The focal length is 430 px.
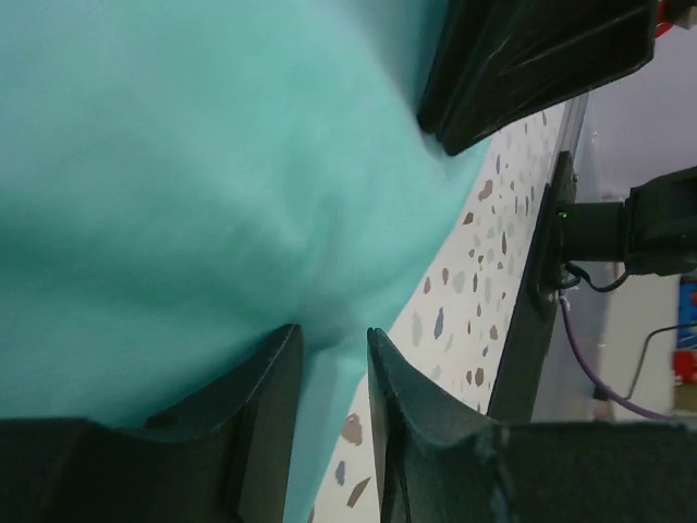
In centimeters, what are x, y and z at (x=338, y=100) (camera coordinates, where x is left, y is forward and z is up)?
(0.6, 15.7, 6.1)

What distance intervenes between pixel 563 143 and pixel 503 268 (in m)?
0.253

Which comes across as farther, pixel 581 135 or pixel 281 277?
pixel 581 135

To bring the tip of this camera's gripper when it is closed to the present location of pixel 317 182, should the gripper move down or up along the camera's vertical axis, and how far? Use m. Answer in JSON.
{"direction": "up", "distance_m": 0.053}

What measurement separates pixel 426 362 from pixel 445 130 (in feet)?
0.456

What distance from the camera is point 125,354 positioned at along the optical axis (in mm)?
102

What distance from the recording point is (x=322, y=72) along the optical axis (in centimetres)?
14.9

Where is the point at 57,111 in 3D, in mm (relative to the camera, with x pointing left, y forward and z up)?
(61, 86, 31)

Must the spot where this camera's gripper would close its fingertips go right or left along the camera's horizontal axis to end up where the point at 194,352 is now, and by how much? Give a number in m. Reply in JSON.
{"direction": "left", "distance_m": 0.036}

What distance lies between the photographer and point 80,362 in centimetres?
9.4

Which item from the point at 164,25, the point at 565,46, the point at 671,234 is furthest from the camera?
the point at 671,234

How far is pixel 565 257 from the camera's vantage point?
45.0cm

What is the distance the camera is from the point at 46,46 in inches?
3.31

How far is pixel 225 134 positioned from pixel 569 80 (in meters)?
0.133

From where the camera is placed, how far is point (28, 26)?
8.1cm

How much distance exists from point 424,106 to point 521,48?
0.041 m

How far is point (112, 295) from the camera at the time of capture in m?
0.098

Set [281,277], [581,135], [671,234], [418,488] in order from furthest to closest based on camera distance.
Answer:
[581,135], [671,234], [281,277], [418,488]

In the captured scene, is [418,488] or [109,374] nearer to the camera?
[418,488]

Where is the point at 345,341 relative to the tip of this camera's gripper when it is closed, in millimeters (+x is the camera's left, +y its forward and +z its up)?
(-4, 19, -6)

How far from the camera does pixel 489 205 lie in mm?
334

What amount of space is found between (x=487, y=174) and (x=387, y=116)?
0.569ft

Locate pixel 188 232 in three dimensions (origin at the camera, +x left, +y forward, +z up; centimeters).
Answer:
(4.4, 11.1, 0.8)

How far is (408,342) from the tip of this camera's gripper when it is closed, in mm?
99

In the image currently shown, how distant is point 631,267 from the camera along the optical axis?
40.5 centimetres

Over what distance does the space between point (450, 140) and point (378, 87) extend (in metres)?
0.038

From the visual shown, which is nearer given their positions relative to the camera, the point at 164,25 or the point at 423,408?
the point at 423,408
